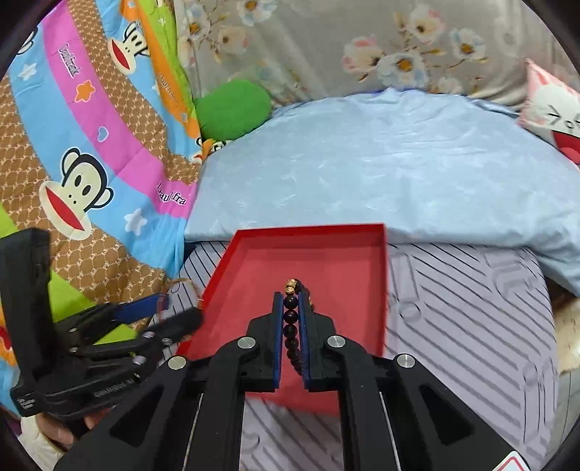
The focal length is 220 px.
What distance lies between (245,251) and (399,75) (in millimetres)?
934

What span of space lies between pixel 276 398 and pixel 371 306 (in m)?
0.162

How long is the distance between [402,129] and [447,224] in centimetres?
39.1

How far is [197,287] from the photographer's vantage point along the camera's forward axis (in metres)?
0.382

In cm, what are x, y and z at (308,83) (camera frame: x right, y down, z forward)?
(7.6, -70.7, 80.8)

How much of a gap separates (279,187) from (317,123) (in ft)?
1.310

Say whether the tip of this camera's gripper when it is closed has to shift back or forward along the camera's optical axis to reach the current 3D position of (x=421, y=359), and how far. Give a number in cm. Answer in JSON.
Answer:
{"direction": "forward", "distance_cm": 6.6}

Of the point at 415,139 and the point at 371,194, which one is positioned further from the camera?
the point at 415,139

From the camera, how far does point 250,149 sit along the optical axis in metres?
0.681

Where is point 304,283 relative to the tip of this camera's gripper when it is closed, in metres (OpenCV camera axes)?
(0.018, 0.020, 0.192)

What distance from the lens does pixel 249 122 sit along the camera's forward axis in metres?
0.835

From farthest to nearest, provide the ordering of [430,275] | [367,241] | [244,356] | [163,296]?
[367,241], [430,275], [163,296], [244,356]

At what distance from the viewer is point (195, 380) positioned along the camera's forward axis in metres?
0.060

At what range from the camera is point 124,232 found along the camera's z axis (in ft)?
1.266

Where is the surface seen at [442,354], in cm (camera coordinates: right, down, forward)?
(17.0, 12.5, 18.7)

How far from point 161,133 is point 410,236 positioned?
68.7 centimetres

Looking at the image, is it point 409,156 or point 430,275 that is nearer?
point 430,275

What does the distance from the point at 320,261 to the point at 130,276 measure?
0.401 meters

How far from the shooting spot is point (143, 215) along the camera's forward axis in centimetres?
44.3

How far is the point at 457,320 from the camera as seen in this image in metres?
0.206

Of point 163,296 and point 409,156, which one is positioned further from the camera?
point 409,156

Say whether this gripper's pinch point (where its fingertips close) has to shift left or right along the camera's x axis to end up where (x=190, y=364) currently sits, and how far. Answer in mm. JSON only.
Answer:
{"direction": "left", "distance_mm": 37}

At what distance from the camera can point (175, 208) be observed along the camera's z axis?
511 millimetres

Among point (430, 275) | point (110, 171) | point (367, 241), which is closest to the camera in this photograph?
point (430, 275)

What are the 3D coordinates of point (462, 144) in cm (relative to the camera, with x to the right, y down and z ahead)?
(42.4, -24.6, 39.5)

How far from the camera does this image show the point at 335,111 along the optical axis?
735 mm

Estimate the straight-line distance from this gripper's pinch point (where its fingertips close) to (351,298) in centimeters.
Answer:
17.4
